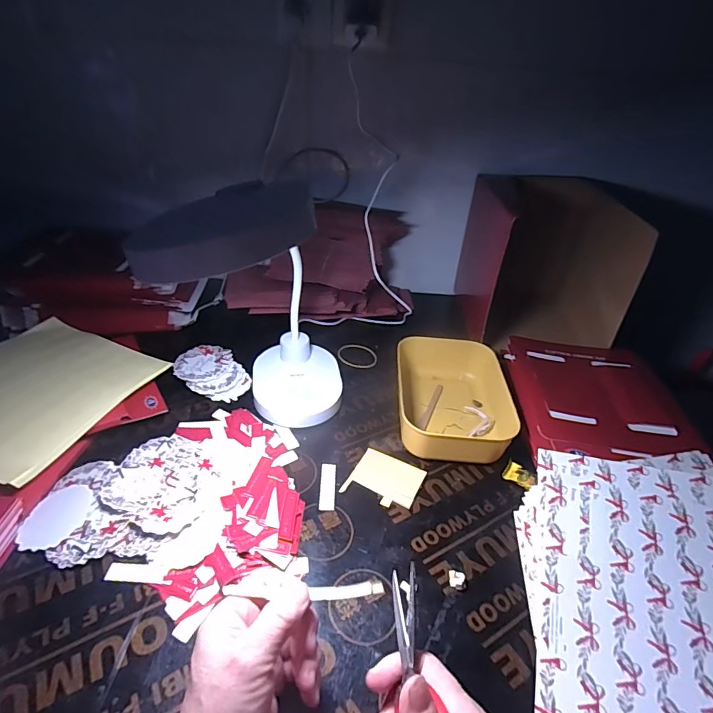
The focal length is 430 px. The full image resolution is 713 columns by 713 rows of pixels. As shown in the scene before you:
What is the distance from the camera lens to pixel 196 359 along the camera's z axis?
2.036 ft

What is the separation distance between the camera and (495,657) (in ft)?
1.184

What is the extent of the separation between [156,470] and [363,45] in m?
0.606

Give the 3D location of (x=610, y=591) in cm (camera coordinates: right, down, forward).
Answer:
(21.2, 19.7, 36.2)

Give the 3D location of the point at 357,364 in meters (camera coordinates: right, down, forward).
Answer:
(0.001, 0.013, 0.669)

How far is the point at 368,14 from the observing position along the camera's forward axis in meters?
0.636

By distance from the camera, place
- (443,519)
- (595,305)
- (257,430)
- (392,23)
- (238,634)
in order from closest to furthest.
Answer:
1. (238,634)
2. (443,519)
3. (257,430)
4. (392,23)
5. (595,305)

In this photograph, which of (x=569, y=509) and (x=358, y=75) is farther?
(x=358, y=75)

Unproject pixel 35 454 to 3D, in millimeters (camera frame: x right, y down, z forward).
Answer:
(-337, 103, 453)

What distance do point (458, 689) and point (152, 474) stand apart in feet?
1.134

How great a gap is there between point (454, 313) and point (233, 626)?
74.3cm

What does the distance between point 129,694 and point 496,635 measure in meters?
0.295

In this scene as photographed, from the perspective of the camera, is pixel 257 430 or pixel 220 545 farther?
pixel 257 430

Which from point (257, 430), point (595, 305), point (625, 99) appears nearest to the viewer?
point (257, 430)

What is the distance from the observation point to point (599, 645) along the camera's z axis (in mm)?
340

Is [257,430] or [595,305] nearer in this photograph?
[257,430]

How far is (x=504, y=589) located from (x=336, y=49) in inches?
29.88

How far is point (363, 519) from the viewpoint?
0.456m

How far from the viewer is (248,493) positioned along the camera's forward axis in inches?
17.81

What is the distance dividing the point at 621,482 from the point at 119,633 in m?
0.464

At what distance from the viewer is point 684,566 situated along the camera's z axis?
1.203 feet

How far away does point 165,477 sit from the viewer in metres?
0.453

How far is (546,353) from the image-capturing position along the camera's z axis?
26.05 inches
